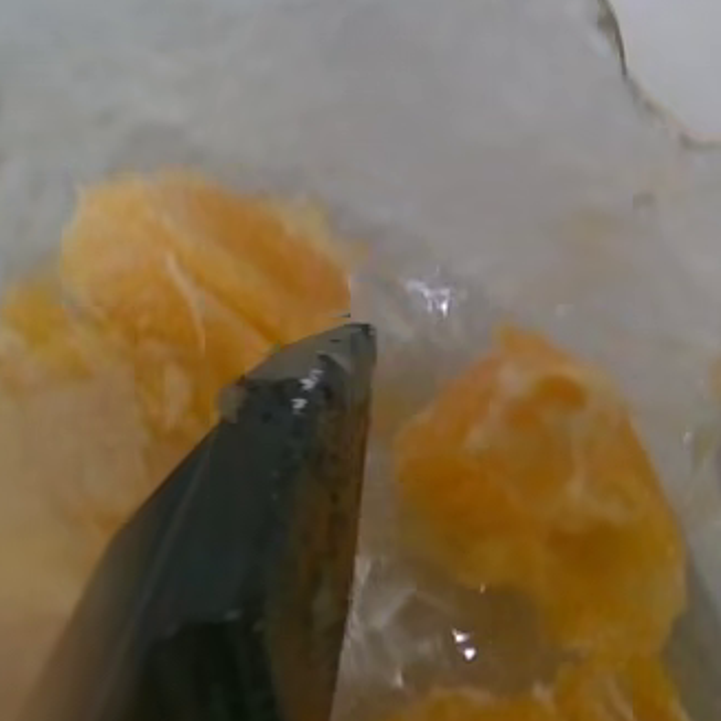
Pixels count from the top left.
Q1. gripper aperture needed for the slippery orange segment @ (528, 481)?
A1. Around 0.031 meters, I'd say.

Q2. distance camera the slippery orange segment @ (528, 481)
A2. It's about 0.117 meters away.

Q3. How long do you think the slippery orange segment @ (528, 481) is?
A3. Looks like 0.045 meters.

